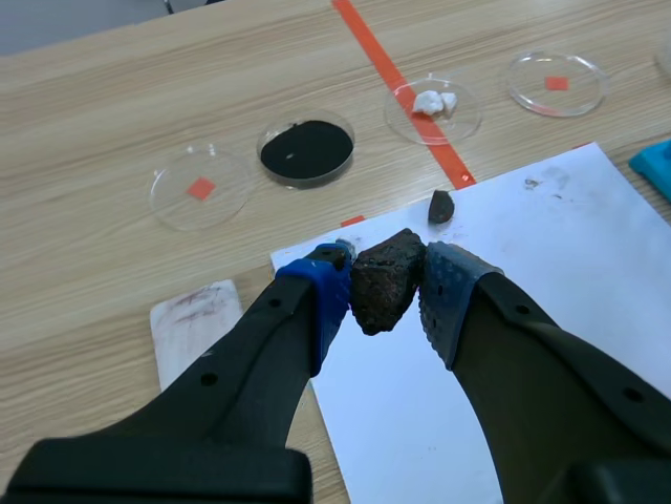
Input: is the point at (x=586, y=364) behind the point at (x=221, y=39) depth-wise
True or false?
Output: False
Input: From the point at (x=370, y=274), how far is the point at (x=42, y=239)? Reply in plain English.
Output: It comes to 332 mm.
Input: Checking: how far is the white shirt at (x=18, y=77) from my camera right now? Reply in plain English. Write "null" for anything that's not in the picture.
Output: null
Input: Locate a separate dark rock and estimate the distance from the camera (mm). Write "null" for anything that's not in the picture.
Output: (x=383, y=294), 134 mm
